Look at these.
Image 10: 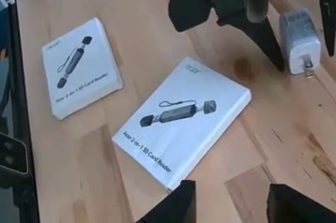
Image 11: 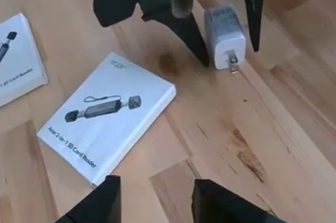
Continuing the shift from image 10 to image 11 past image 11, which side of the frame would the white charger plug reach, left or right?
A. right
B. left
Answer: B
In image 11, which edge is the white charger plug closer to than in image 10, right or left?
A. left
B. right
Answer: A
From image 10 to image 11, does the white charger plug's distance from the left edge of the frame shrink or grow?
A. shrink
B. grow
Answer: A
